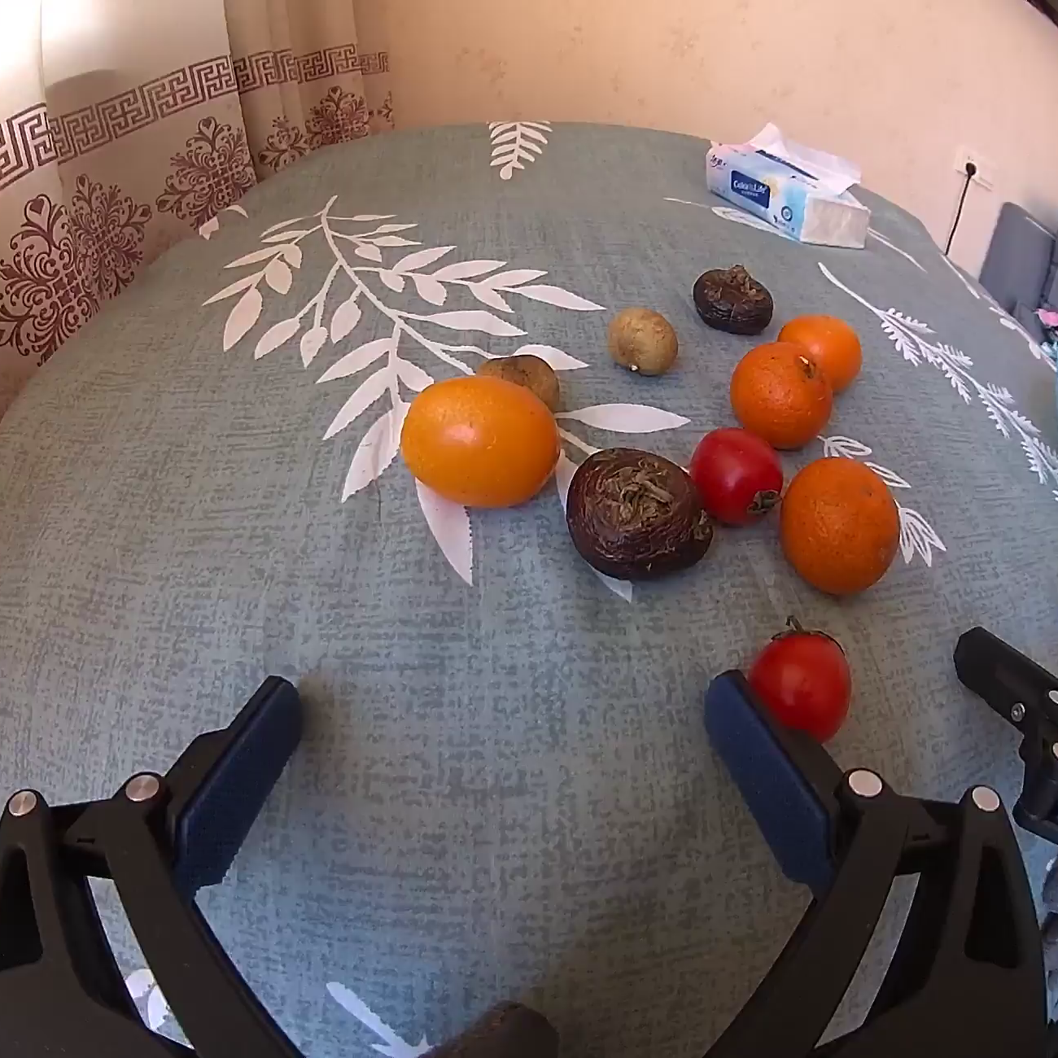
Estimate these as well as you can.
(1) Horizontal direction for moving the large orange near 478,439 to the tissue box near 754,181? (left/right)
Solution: right
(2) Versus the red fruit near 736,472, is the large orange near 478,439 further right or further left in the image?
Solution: left
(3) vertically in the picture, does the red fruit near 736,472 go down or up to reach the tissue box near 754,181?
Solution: up
